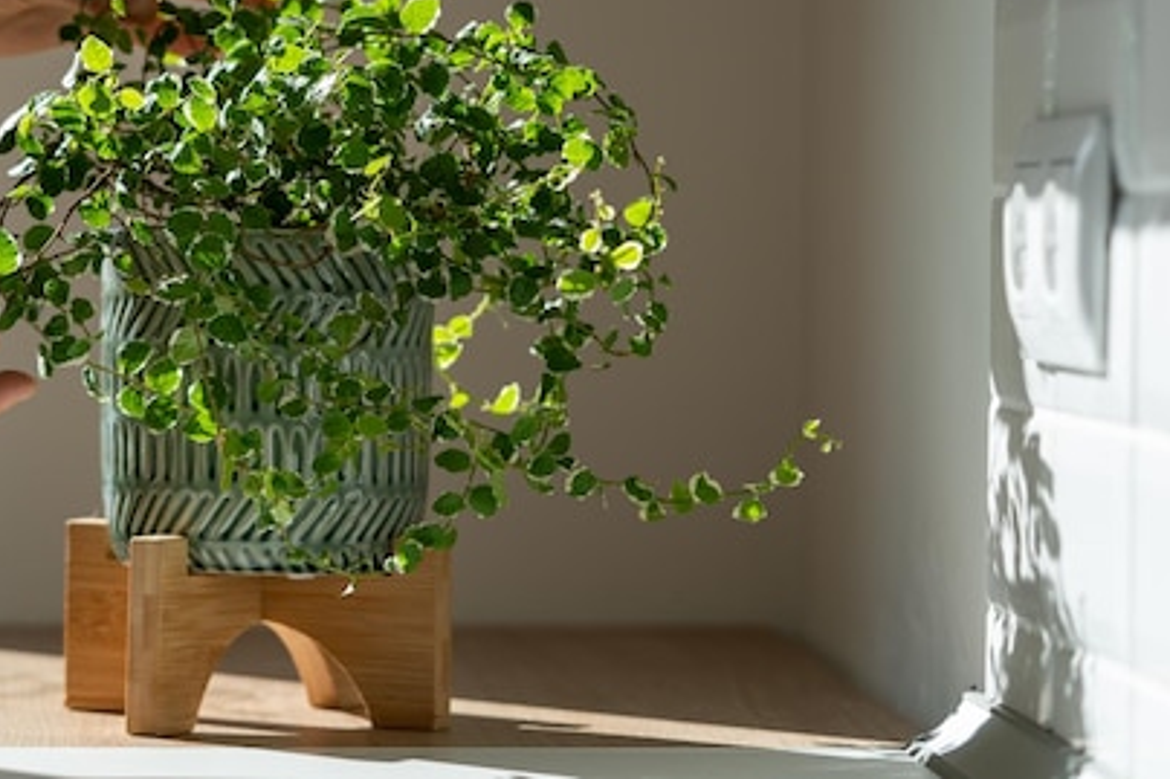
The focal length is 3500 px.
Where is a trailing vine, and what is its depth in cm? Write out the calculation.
Location: (340, 175)
Endpoints: (10, 123), (835, 444)
Size in pixels = sqrt((835 - 10)^2 + (444 - 123)^2) = 885 px
Actual size ≈ 38.5 cm
Depth = focal length * actual size / size in pixels = 3500 * 38.5 / 885 = 152.3 cm
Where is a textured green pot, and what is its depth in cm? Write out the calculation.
Location: (291, 444)
Endpoints: (207, 569), (331, 256)
Size in pixels = sqrt((331 - 207)^2 + (569 - 256)^2) = 337 px
Actual size ≈ 15.1 cm
Depth = focal length * actual size / size in pixels = 3500 * 15.1 / 337 = 156.8 cm
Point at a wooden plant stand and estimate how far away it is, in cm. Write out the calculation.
Location: (201, 618)
Endpoints: (65, 621), (450, 650)
Size in pixels = sqrt((450 - 65)^2 + (650 - 621)^2) = 386 px
Actual size ≈ 17.7 cm
Depth = focal length * actual size / size in pixels = 3500 * 17.7 / 386 = 160.5 cm
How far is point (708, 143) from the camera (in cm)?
203.7
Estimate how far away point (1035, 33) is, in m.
1.483
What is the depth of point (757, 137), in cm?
203.9
